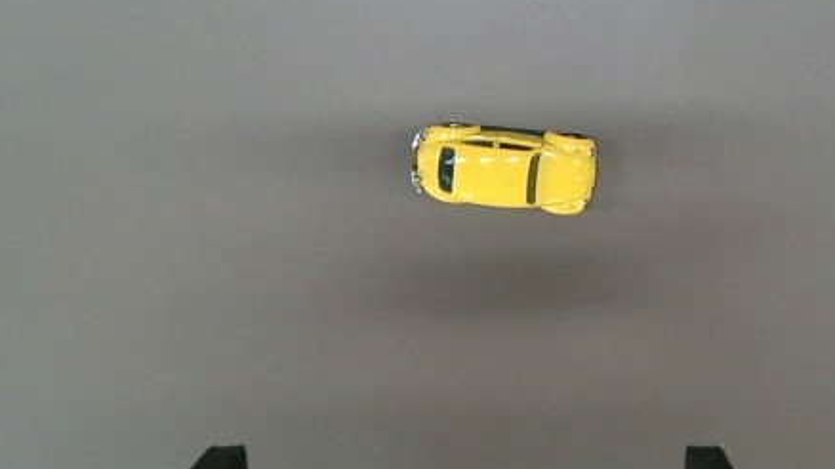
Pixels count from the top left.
Q: Which way and how far, horizontally and vertically, to line the fingers up with the yellow beetle car at (466, 163)?
(1) 1.9 cm left, 4.9 cm down
(2) 1.9 cm left, 4.9 cm up
A: 2
Q: How far does the TCP still need to travel forward to reach the level of the yellow beetle car at (466, 163)?
(1) 12.5 cm
(2) 18.0 cm
(3) 37.3 cm
(4) 25.9 cm
A: 4
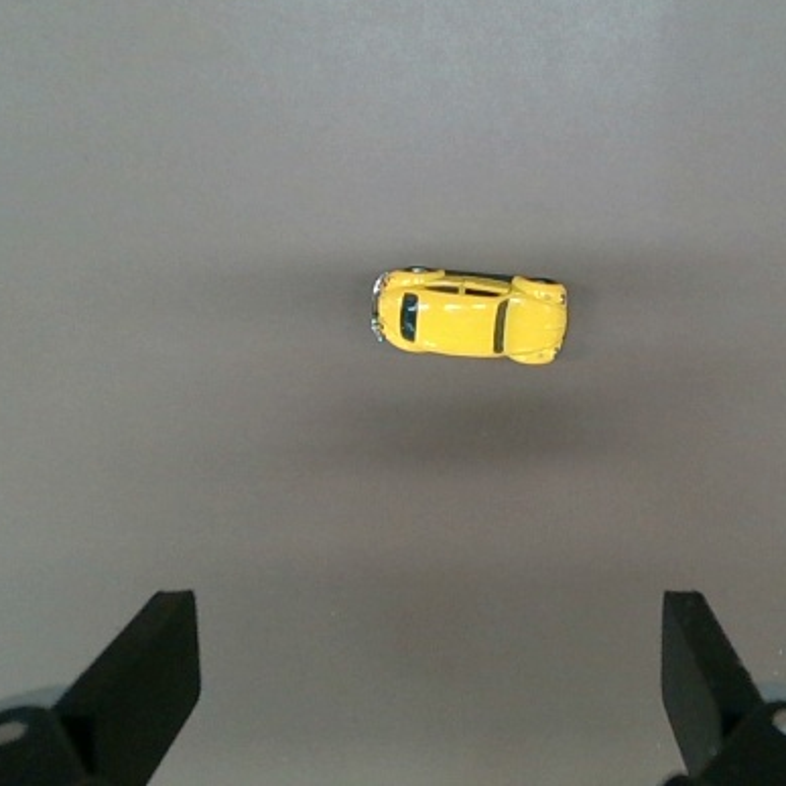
Q: Which way and how far, horizontally and vertically, to line the fingers up with the yellow beetle car at (429, 309)?
(1) 1.9 cm left, 3.8 cm down
(2) 1.9 cm left, 3.8 cm up
A: 2
Q: How far does the TCP still need to travel forward to reach the level of the yellow beetle car at (429, 309)?
(1) 26.2 cm
(2) 40.4 cm
(3) 62.4 cm
(4) 16.9 cm
A: 1
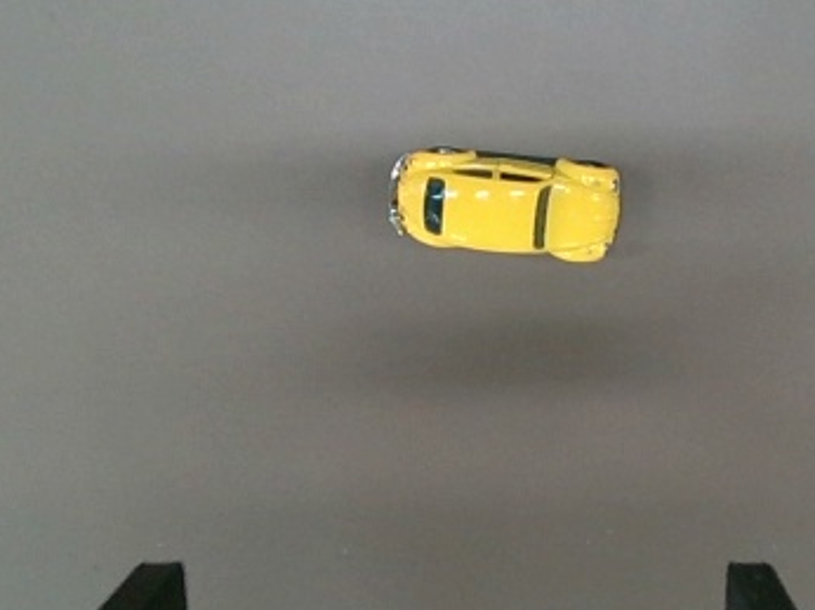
Q: Which way and how far, horizontally and vertically, to line the fingers up with the yellow beetle car at (455, 199)?
(1) 1.9 cm left, 5.6 cm down
(2) 1.9 cm left, 5.6 cm up
A: 2
Q: How far does the TCP still need to travel forward to reach the level of the yellow beetle car at (455, 199)?
(1) 14.9 cm
(2) 25.7 cm
A: 2
